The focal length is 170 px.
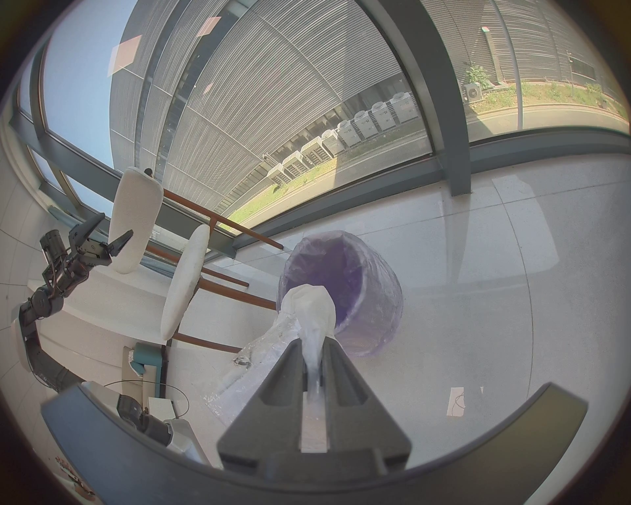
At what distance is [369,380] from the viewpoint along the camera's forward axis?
1.248ft

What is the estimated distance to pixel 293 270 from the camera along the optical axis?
1.277 ft
